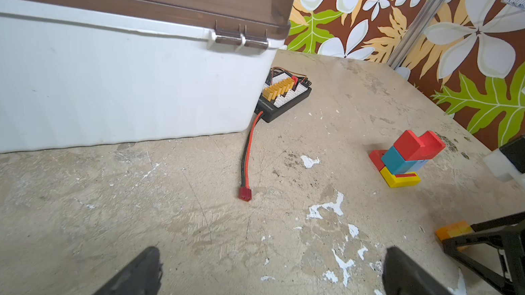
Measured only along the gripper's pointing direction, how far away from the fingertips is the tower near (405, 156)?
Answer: 20.6 cm
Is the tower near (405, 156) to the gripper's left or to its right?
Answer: right
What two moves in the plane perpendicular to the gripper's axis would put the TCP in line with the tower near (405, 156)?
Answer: right by 19.1 cm / down by 8.2 cm
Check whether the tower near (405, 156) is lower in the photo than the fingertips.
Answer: no
